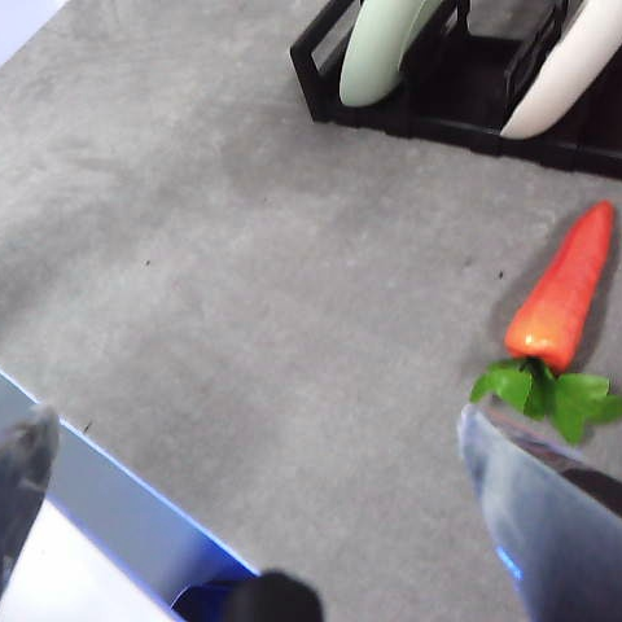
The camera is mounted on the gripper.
Input: Gripper yanks the carrot sideways, camera view: which way does it go, right or left?
Output: left
Input: If the wrist camera were remounted upside down, on which side of the gripper would the carrot show up in its photos, right or left?
Output: left
